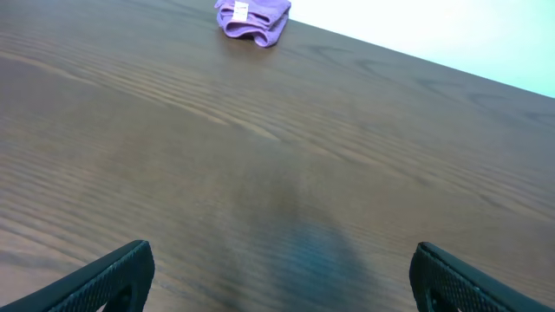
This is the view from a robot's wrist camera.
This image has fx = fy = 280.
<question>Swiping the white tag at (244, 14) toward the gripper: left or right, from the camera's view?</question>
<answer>right</answer>
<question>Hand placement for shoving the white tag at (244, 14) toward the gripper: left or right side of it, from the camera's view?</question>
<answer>left</answer>
